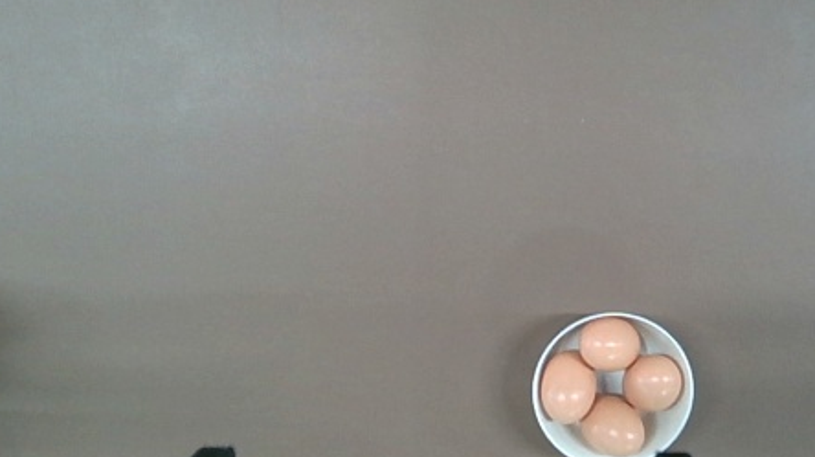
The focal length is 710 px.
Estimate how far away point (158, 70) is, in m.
0.55
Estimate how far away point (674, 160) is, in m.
0.56
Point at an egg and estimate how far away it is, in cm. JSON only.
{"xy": [614, 430], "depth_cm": 52.1}
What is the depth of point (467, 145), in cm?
55.4
